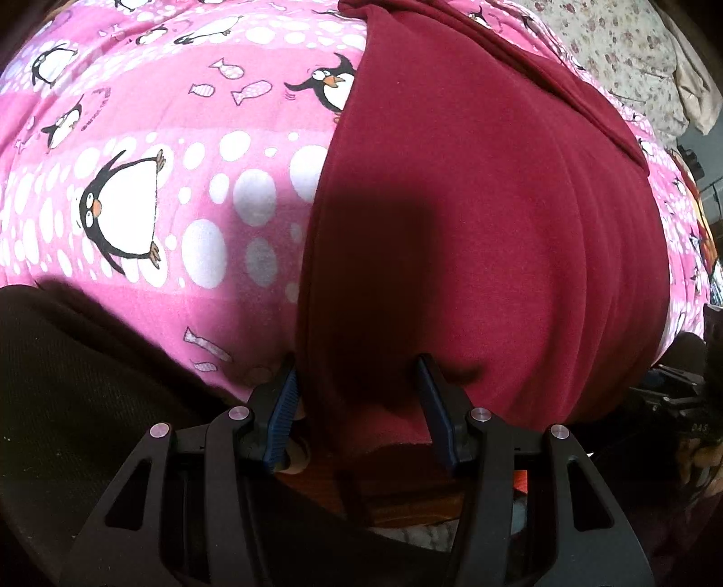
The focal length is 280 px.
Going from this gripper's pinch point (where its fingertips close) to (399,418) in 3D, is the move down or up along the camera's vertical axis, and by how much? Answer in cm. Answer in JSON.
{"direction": "down", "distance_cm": 2.2}

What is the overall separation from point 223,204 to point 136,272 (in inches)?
1.92

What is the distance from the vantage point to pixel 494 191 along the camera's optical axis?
106 mm

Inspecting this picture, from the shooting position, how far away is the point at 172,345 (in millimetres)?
107

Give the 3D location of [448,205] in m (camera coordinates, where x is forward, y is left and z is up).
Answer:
(0.103, -0.036, 0.036)

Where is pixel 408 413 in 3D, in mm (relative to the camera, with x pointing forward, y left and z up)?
(118, -23, -54)

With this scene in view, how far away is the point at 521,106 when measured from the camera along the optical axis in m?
0.107

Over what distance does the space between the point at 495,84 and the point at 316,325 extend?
0.512 ft

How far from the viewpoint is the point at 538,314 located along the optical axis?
11.4 centimetres

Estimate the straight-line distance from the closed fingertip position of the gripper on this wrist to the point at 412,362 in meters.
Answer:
0.031

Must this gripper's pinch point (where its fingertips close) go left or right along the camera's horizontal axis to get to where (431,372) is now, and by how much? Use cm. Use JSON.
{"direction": "right", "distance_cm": 2.8}

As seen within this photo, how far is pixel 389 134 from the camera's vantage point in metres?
0.100

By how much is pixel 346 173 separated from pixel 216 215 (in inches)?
2.04

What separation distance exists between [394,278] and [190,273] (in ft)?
0.261

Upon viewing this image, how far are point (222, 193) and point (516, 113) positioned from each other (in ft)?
0.487

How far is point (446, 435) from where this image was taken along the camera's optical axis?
2.81 inches

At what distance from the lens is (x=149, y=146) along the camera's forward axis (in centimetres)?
8.2

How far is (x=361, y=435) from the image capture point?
0.118 metres

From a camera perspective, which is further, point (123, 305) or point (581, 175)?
point (581, 175)

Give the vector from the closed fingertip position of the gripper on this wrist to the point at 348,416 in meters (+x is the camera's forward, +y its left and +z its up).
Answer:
(-0.016, 0.004, -0.018)

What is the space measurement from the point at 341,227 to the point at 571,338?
0.425 ft

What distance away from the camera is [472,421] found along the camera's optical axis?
0.072 metres

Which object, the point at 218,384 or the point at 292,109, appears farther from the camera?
the point at 218,384

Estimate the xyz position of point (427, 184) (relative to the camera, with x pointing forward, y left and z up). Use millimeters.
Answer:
(102, -27, 44)
